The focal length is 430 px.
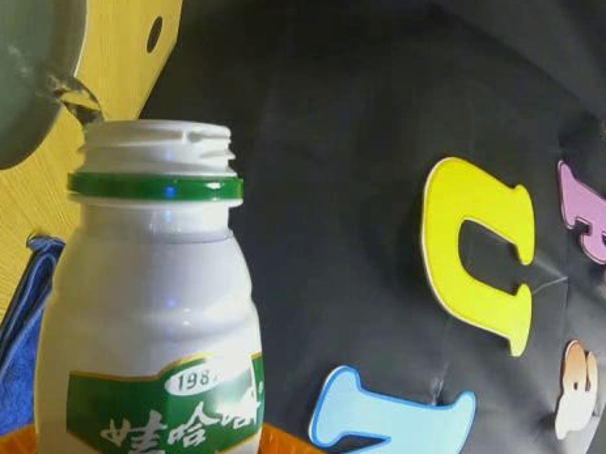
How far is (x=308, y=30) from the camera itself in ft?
1.931

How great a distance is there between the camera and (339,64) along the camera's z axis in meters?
0.612

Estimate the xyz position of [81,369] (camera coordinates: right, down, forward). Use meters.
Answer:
(-0.040, 0.031, 0.066)

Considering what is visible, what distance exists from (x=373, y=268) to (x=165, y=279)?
48.9 centimetres

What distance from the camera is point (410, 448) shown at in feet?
1.603

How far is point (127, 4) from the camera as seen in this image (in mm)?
342

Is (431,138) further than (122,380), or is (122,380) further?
(431,138)

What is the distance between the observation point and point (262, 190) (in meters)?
0.532

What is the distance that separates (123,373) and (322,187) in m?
0.508

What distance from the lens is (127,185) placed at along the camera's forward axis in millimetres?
71

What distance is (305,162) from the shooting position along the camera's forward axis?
1.863 ft

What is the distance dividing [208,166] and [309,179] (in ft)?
1.587

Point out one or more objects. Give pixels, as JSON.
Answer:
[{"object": "water bottle", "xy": [151, 377]}]

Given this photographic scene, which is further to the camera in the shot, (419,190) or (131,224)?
(419,190)

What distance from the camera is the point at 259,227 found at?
1.679ft

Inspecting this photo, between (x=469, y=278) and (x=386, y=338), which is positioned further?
(x=469, y=278)

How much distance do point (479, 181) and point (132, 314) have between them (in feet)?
2.290

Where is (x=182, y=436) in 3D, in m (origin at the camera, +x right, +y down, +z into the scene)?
(-0.020, 0.047, 0.070)
